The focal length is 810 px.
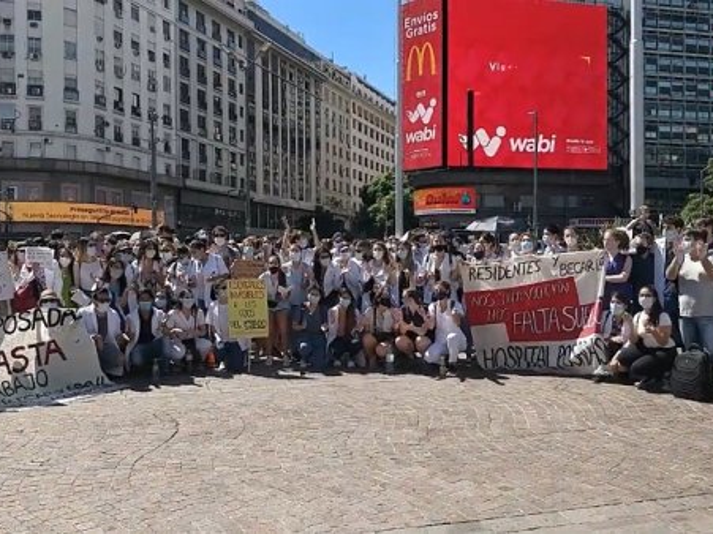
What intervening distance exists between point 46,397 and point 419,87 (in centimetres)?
5849

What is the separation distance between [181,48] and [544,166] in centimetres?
3447

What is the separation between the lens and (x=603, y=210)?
3024 inches

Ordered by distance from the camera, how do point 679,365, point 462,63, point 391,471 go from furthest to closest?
point 462,63
point 679,365
point 391,471

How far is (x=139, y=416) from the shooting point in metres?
8.66

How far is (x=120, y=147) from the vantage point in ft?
217

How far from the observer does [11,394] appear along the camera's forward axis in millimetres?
9613

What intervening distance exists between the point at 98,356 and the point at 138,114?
61.5 m

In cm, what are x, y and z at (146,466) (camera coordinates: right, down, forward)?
(-175, 166, 670)

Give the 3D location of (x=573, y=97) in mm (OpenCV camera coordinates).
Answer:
(17169, -13472, 64376)

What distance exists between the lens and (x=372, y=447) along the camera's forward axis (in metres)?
7.28

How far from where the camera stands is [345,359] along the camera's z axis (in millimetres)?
12413

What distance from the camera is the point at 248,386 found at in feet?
34.7

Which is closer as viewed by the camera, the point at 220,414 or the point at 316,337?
the point at 220,414

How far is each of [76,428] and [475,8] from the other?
5980 cm

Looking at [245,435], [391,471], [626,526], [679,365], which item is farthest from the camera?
[679,365]

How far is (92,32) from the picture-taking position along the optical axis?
63312mm

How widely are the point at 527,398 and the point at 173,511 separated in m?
5.00

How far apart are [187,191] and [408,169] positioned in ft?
67.0

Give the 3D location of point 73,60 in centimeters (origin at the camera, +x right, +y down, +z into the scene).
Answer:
(-2182, -1591, 6221)

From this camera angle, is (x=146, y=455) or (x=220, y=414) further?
(x=220, y=414)

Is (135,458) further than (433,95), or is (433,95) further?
(433,95)

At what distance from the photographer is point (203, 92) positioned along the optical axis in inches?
3070
